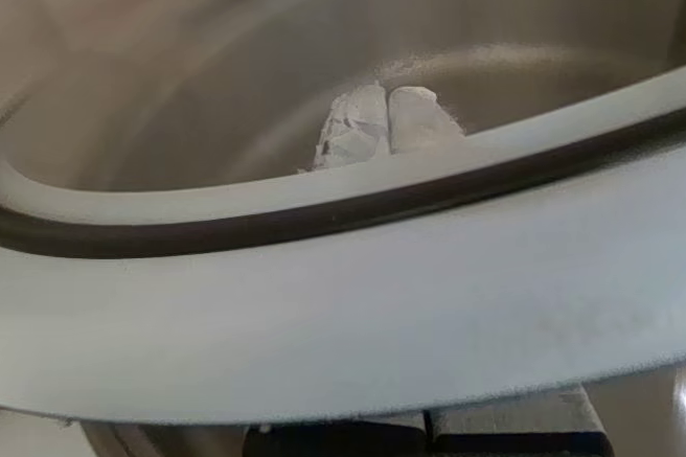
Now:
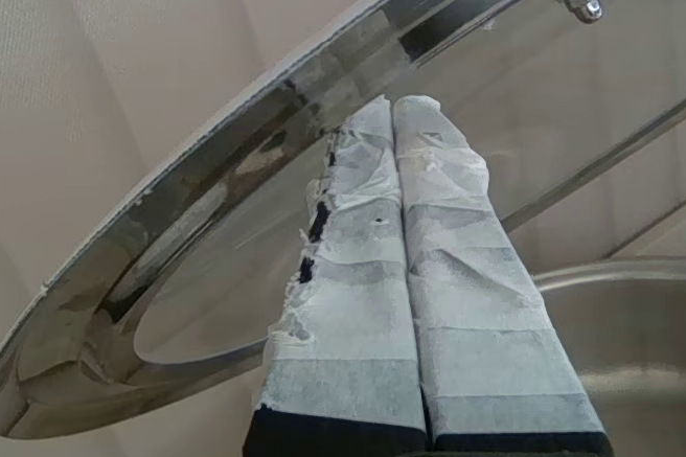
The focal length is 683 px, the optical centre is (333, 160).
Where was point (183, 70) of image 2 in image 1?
out of view
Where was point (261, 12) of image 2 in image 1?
out of view
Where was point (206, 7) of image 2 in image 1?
out of view
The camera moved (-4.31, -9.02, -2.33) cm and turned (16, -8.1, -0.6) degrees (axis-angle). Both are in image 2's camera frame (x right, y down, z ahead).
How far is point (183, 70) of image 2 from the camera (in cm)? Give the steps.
Match in image 1: out of view, so can't triangulate
Depth by eye ≈ 32.7 cm
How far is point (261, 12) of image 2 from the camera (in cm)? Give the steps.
Match in image 1: out of view, so can't triangulate
Depth by eye ≈ 33.7 cm
